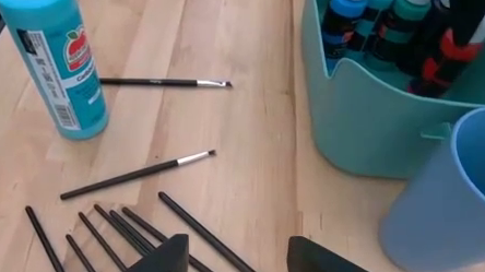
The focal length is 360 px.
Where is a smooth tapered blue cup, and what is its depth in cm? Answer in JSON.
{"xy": [478, 208], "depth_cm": 18.7}
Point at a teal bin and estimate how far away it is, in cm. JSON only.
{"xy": [381, 126], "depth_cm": 25.5}
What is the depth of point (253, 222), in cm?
30.1
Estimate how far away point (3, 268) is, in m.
0.27
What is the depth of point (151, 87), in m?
0.37
